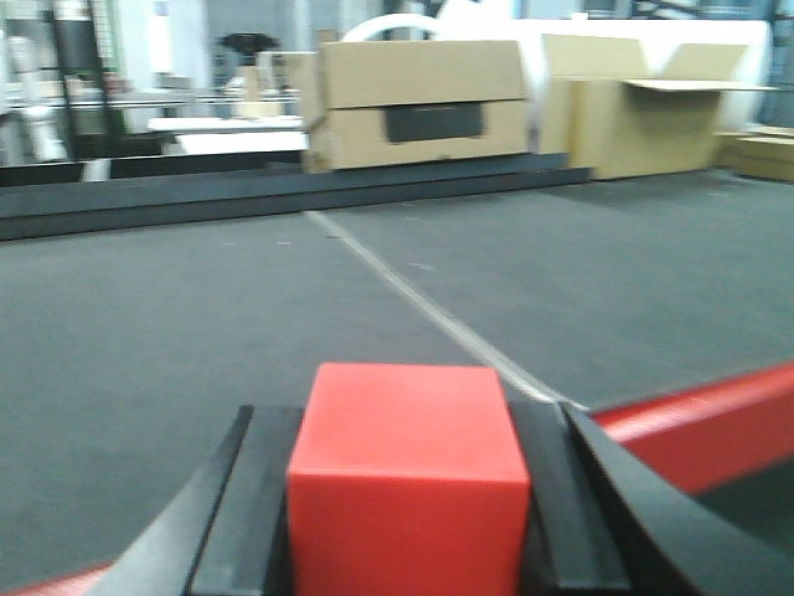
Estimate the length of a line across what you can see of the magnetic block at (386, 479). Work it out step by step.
Actual size ≈ 3.3 cm
Edge pixels: (288, 479), (529, 479)
Apparent size = 529 − 288 = 241 px
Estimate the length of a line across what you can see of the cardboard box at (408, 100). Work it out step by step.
Actual size ≈ 49.3 cm
Edge pixels: (301, 108), (525, 92)
Apparent size = √((525 − 301)² + (108 − 92)²) = 225 px
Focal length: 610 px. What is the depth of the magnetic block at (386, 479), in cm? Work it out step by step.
Distance from the camera = focal length × actual size ÷ apparent size = 610 × 3.3 ÷ 241 = 8.4 cm
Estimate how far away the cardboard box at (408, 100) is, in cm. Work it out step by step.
Distance from the camera = focal length × actual size ÷ apparent size = 610 × 49.3 ÷ 225 = 133.7 cm
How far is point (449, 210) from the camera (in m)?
1.269
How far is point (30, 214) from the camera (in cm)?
102.6
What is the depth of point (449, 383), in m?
0.109
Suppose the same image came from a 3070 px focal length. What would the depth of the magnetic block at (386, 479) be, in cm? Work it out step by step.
Distance from the camera = focal length × actual size ÷ apparent size = 3070 × 3.3 ÷ 241 = 42.0 cm
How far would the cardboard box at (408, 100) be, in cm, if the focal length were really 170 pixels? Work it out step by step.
Distance from the camera = focal length × actual size ÷ apparent size = 170 × 49.3 ÷ 225 = 37.2 cm
